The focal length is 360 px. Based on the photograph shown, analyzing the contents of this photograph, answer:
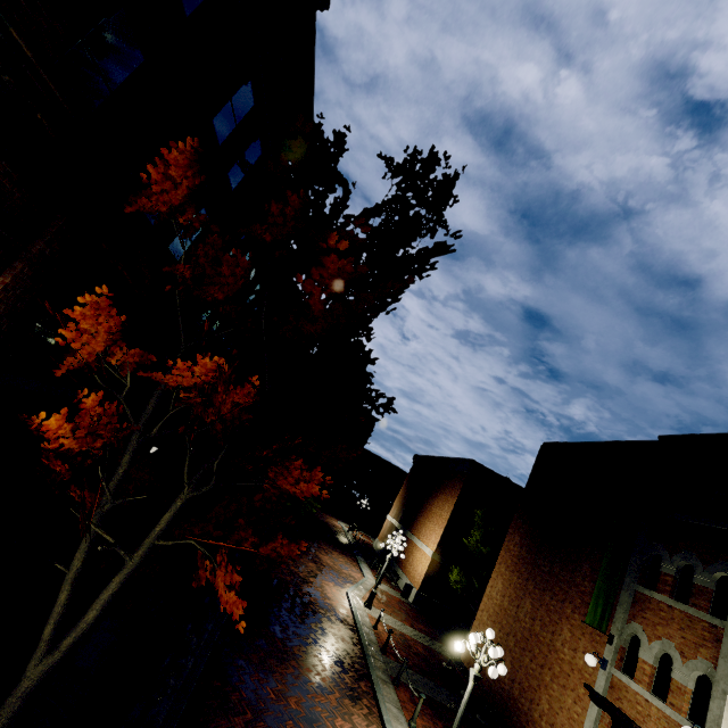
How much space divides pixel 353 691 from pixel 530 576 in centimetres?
899

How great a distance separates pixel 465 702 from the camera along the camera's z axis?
30.5 ft

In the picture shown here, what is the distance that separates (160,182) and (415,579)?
27.8 meters

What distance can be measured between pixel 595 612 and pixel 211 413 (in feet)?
43.8

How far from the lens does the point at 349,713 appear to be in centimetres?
1006

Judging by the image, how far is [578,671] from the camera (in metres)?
11.9

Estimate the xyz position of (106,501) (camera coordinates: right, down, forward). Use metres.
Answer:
(-4.23, 2.25, 5.98)

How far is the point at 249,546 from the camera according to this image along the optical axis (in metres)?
6.19

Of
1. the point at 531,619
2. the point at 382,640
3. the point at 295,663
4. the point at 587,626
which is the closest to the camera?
the point at 295,663

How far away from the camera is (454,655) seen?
1692 cm

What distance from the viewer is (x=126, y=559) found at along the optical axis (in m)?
5.60

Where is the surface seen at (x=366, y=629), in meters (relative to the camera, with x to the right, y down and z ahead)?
(0.12, 11.62, 15.93)

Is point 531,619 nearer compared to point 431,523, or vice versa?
point 531,619

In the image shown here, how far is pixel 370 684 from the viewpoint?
1209cm

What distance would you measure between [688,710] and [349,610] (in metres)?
12.6

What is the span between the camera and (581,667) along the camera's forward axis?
11828mm

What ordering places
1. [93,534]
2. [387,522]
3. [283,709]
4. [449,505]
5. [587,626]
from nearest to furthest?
[93,534] < [283,709] < [587,626] < [449,505] < [387,522]

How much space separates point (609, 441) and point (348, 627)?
13791 millimetres

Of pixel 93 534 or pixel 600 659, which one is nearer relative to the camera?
pixel 93 534

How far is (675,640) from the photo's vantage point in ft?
32.7

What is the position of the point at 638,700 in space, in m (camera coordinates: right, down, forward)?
(7.56, 9.26, 10.02)

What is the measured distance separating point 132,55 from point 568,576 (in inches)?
776

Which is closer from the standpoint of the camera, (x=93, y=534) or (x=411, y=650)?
(x=93, y=534)
